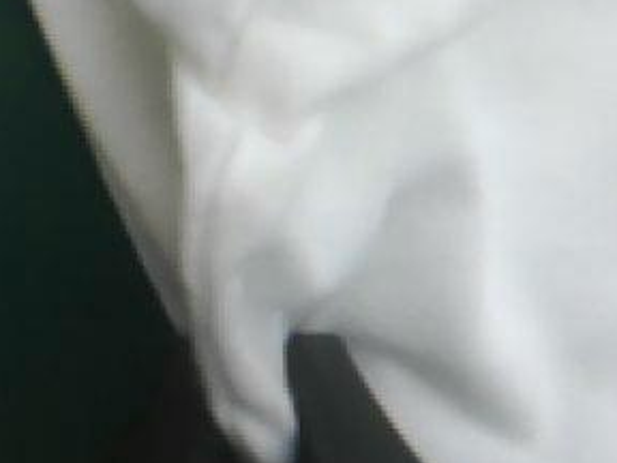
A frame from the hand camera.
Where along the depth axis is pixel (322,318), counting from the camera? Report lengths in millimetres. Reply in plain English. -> Approximately 115 mm.
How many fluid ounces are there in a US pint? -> There are 16 US fluid ounces in a US pint.
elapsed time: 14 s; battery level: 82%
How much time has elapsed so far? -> 14 seconds
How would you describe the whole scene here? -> Soft white cloth fills most of the view, with folds and grey shadows running across it. A narrow piece of it hangs down near the lower left, beside a dark gap. The left side and bottom left corner are very dark, and the picture is too blurry to make out finer details.
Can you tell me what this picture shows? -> It is a blurry close-up of white, folded fabric hanging in front of a dark background.
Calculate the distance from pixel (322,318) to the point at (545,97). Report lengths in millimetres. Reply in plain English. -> That's roughly 34 mm.
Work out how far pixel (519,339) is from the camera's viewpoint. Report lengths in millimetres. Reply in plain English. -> I'd say 119 mm.
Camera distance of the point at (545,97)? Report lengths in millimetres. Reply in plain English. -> Maybe 116 mm.
